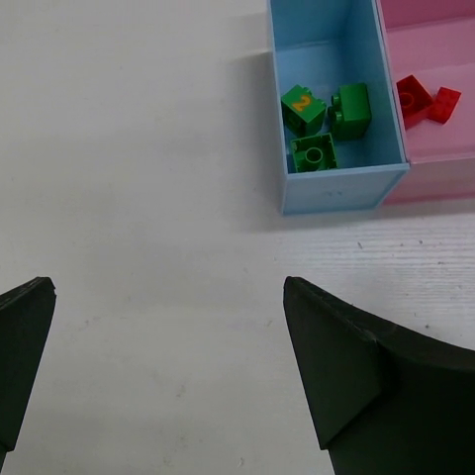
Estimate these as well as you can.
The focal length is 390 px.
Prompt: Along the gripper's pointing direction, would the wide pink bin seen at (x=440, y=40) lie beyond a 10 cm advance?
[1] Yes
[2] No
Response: 1

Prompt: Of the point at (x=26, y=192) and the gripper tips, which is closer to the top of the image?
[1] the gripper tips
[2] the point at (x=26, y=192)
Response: 2

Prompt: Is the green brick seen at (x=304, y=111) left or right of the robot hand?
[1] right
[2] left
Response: 1

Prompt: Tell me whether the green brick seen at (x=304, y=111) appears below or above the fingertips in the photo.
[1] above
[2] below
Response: 1

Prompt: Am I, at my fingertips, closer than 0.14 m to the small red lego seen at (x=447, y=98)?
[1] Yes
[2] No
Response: 2

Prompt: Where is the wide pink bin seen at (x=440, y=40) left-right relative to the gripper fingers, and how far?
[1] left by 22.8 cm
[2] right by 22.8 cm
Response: 2

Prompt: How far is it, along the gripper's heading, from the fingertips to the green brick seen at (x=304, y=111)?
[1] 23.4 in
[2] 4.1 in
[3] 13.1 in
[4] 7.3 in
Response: 4

